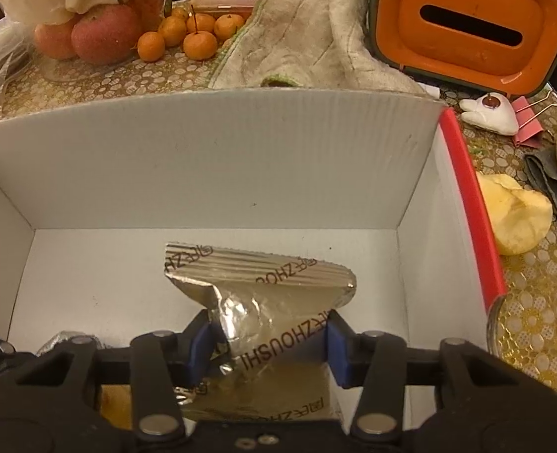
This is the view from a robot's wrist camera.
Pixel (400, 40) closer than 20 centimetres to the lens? no
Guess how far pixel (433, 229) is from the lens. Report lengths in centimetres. I'd say 17 centimetres.
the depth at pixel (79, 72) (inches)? Maybe 15 inches.
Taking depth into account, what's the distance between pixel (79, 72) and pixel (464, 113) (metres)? Just about 0.42 metres.
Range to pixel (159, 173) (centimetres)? Depth: 20 centimetres.
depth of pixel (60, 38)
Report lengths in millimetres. The camera is 348 millimetres from pixel (60, 38).
